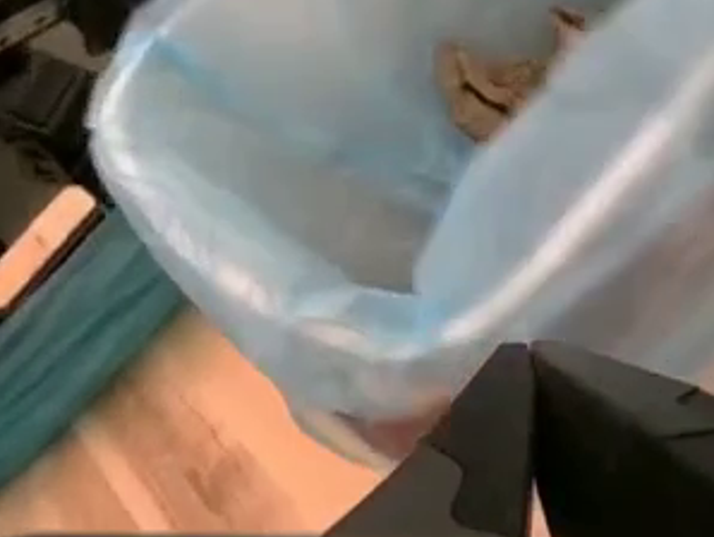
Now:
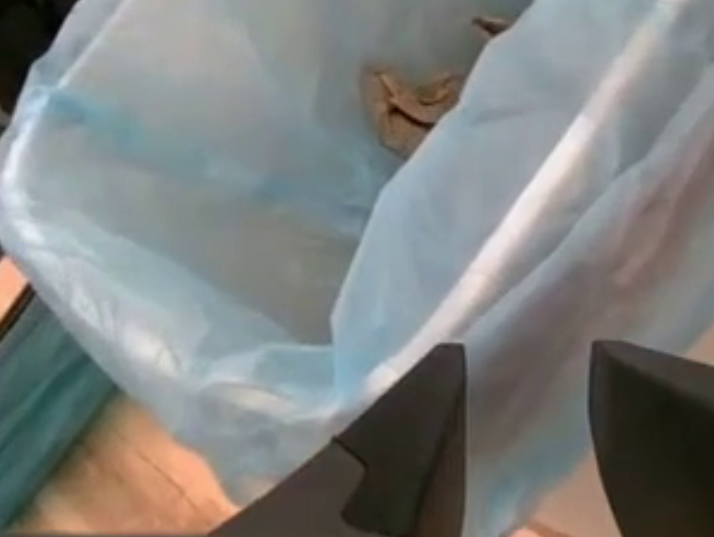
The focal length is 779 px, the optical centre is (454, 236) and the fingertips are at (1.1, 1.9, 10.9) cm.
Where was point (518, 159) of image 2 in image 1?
[599, 147]
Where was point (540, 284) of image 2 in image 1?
[612, 265]
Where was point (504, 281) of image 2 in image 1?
[581, 255]
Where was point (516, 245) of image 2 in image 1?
[594, 228]
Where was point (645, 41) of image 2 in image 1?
out of view
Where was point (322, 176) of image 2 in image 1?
[393, 143]
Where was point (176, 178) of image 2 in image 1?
[258, 131]
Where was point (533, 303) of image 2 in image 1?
[603, 282]
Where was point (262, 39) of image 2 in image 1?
[351, 8]
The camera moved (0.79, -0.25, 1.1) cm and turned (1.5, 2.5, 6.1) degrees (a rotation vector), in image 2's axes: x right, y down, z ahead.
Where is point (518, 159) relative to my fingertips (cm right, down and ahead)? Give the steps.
Same point in image 1: (599, 147)
Lens distortion: small
Without the rotation = (599, 147) rotated by (-1.5, -2.5, -6.1) degrees = (555, 155)
Parallax in x = 555 - 518 = 37 px
Pixels from centre = 555 - 454 = 101 px
Depth = (focal length * move right - pixels from centre * move ahead) / parallax = (779 * 0.79 - 101 * 1.1) / 37 = (615.41 - 111.1) / 37 = 504.31 / 37 = 13.6 cm
Right of the camera = (x - centre x) * depth / focal length = (518 - 454) * 13.6 / 779 = 1.1 cm
Down from the camera = (y - centre y) * depth / focal length = (159 - 236) * 13.6 / 779 = -1.3 cm
Offset = (right, down, depth) - fingertips = (1.1, -1.3, 13.6) - (1.1, 1.9, 10.9) = (0.0, -3.2, 2.7) cm
Is that point where the fingertips would close? no
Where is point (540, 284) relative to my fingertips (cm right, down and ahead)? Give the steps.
Same point in image 1: (612, 265)
Lens distortion: small
Without the rotation = (612, 265) rotated by (-1.5, -2.5, -6.1) degrees = (580, 270)
Parallax in x = 580 - 540 = 40 px
Pixels from centre = 580 - 454 = 126 px
Depth = (focal length * move right - pixels from centre * move ahead) / parallax = (779 * 0.79 - 126 * 1.1) / 40 = (615.41 - 138.6) / 40 = 476.81 / 40 = 11.9 cm
Right of the camera = (x - centre x) * depth / focal length = (540 - 454) * 11.9 / 779 = 1.3 cm
Down from the camera = (y - centre y) * depth / focal length = (284 - 236) * 11.9 / 779 = 0.7 cm
Offset = (right, down, depth) - fingertips = (1.3, 0.7, 11.9) - (1.1, 1.9, 10.9) = (0.2, -1.2, 1.0) cm
Is that point where the fingertips would close? maybe
